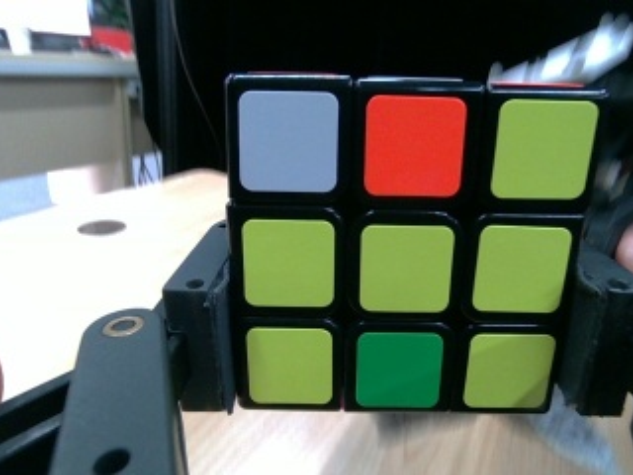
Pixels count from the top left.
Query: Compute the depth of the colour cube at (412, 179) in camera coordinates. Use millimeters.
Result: 75 millimeters
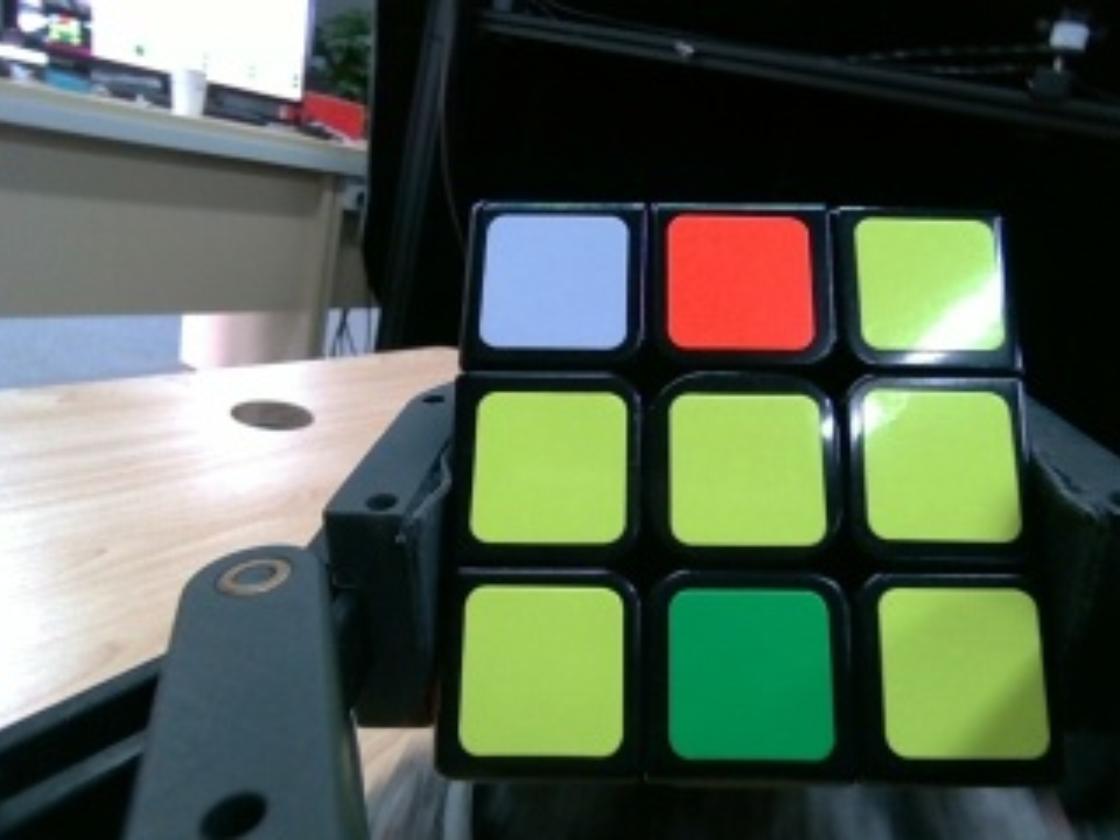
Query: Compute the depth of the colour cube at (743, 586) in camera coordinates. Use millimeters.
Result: 74 millimeters
